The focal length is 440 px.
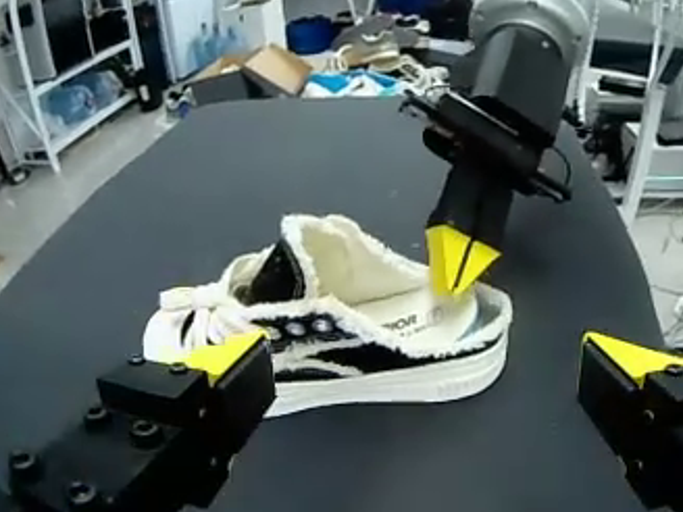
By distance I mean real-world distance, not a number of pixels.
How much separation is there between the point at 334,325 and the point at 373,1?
13.849 ft

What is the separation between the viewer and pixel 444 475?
0.790ft

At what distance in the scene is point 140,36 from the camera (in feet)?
10.414

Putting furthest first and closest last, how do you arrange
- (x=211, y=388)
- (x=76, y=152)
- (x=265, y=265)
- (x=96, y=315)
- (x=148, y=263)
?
(x=76, y=152), (x=148, y=263), (x=96, y=315), (x=265, y=265), (x=211, y=388)

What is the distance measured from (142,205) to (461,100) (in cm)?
44.2

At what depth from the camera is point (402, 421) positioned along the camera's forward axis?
0.275 m

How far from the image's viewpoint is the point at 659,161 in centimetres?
135.6

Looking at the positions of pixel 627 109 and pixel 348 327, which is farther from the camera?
pixel 627 109

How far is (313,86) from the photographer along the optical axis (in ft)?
4.446

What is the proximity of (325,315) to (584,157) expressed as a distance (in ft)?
1.453

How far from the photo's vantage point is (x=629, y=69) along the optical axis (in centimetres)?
104.3

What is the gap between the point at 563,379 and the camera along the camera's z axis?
0.273 metres

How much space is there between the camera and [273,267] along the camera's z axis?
0.249m

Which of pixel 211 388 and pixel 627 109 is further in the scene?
pixel 627 109

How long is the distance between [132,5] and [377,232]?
3.744m

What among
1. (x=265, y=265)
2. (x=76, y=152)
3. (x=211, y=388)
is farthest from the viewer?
(x=76, y=152)

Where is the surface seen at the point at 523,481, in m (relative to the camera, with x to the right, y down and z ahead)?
(0.100, 0.142, 0.225)

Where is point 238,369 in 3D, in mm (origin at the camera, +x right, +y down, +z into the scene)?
(-25, 27, 101)

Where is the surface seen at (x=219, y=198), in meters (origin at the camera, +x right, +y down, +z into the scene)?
(-0.150, -0.065, 0.522)

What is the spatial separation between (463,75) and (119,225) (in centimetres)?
44.0

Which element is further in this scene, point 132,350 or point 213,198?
point 213,198

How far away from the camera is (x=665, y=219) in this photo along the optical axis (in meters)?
1.451

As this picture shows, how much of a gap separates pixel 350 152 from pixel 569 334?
1.221ft
